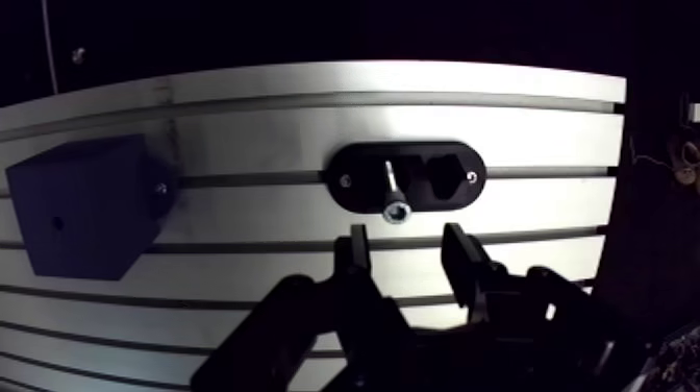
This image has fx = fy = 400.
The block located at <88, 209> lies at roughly 0.19 m from the camera.
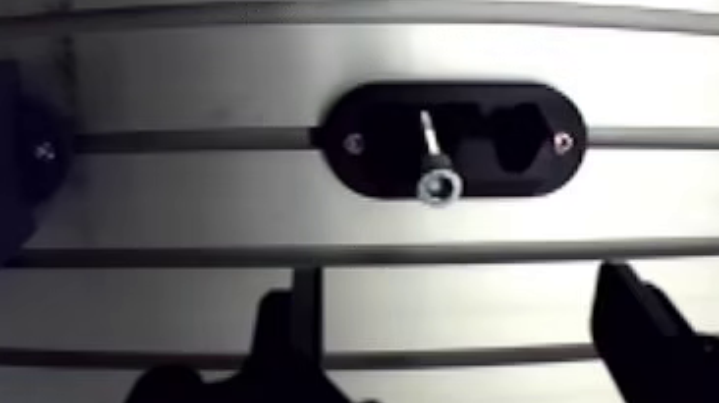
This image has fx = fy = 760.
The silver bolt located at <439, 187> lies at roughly 0.25 m from the camera.
